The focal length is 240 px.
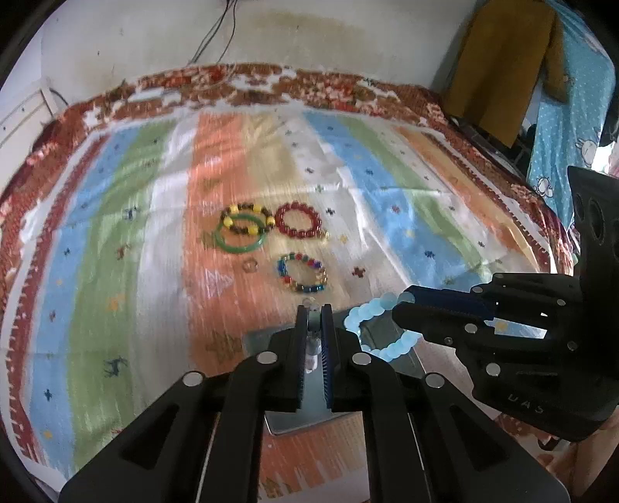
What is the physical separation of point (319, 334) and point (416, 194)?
18.64 inches

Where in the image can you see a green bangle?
(240,245)

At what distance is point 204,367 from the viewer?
20.8 centimetres

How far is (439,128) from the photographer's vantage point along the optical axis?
881 mm

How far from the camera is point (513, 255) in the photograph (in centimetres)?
43.6

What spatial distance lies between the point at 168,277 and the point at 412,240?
0.383 meters

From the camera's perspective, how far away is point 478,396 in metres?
0.070

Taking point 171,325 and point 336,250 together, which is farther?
point 336,250

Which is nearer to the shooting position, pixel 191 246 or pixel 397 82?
pixel 191 246

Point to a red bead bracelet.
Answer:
[297, 224]

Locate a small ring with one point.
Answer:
[249,264]

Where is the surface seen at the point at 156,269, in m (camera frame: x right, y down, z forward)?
(-0.205, 0.017, 0.261)

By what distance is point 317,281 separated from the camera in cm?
30.6

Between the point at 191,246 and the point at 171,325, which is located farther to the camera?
the point at 191,246

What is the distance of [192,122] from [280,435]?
26.44 inches

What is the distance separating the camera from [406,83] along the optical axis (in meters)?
0.958

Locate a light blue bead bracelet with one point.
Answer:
(362, 315)

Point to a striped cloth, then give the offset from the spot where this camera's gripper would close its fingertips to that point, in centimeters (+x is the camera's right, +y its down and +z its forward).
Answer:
(127,252), offset (-26.5, -4.0, 13.1)

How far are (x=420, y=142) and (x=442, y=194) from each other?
12.80 inches

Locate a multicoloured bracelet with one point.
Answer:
(303, 276)

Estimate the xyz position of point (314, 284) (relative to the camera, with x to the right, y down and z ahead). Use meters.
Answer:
(0.001, 0.037, 0.302)

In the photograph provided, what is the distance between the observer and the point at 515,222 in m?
0.542

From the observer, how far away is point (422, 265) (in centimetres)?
35.4
